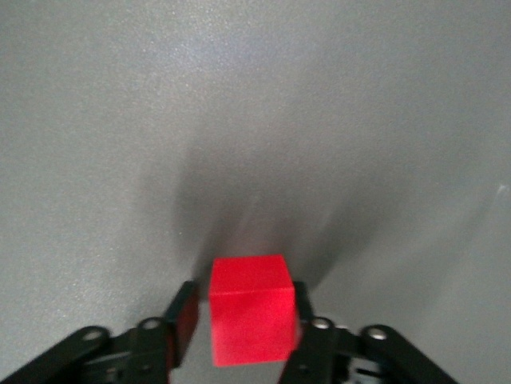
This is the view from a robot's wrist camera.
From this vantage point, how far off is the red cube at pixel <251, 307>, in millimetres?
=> Maybe 124 mm.
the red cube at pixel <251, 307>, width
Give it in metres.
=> It measures about 0.03 m.
